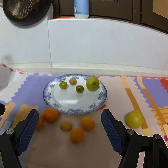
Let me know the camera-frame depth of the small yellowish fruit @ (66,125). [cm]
Its depth is about 23.4 cm.
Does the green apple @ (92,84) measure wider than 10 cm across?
no
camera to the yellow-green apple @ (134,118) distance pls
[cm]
About 21.5 cm.
